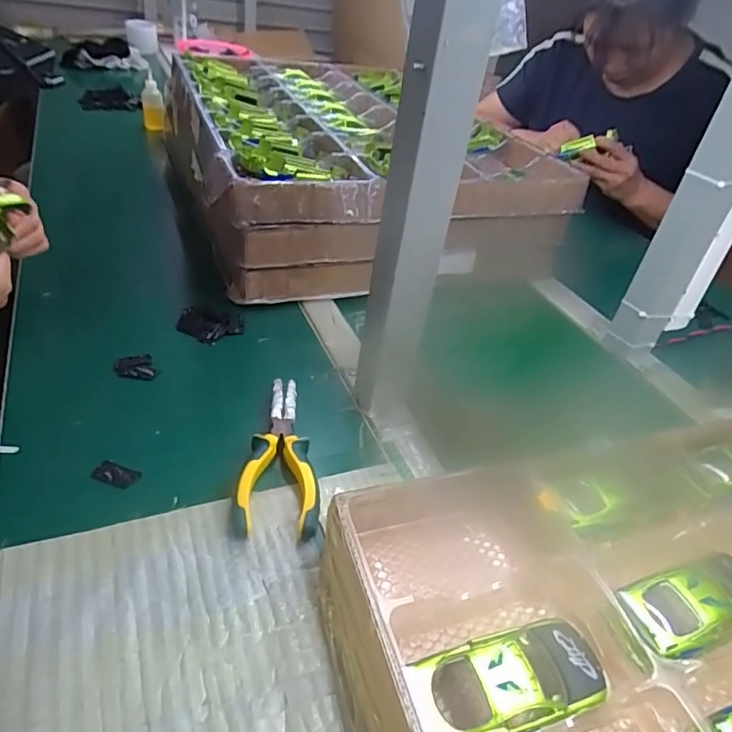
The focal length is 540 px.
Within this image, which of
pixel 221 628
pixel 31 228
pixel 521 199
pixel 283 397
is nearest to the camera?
pixel 221 628

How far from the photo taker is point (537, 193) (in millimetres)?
663

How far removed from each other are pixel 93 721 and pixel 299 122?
668mm

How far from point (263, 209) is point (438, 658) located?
42.5 centimetres

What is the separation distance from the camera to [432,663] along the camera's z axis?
0.311 meters

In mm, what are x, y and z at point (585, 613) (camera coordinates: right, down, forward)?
(152, 171, 372)

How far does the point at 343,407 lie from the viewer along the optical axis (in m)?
0.509

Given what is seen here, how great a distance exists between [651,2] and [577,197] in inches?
13.38

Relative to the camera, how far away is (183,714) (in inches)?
11.93

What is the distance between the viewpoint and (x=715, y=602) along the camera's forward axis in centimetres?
35.4

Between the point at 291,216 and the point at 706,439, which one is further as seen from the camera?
the point at 291,216

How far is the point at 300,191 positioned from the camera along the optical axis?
55.2 cm

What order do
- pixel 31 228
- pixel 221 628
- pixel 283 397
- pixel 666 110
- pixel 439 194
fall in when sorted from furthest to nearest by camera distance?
1. pixel 666 110
2. pixel 31 228
3. pixel 283 397
4. pixel 439 194
5. pixel 221 628

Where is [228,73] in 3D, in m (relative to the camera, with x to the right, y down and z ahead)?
(-0.225, -0.480, 0.885)

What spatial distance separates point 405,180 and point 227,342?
10.59 inches

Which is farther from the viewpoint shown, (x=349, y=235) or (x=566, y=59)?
(x=566, y=59)

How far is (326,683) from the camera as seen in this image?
324 mm

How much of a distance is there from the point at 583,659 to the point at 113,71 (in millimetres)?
1605

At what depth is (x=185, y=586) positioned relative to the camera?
1.180ft

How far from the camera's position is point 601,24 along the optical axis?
0.811 m

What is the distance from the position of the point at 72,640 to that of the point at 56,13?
7.199 feet

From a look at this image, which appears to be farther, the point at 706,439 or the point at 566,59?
the point at 566,59

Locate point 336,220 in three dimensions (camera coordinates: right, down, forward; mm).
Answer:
(-32, -157, 583)
